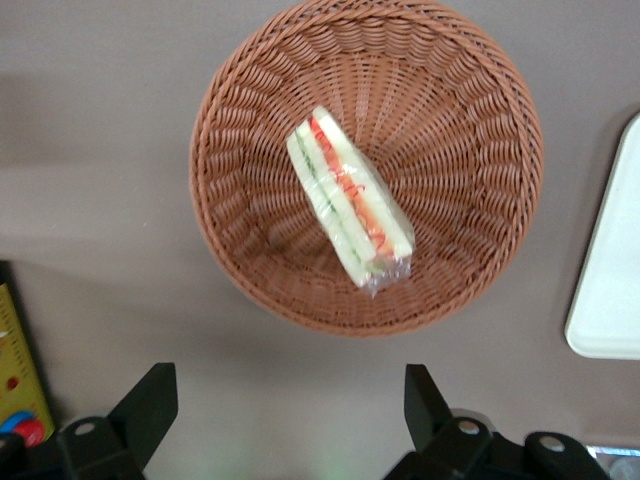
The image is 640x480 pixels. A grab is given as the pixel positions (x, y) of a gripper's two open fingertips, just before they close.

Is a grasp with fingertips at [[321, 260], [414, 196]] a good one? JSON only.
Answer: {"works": true}

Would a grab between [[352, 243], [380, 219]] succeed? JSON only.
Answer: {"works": false, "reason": "too_narrow"}

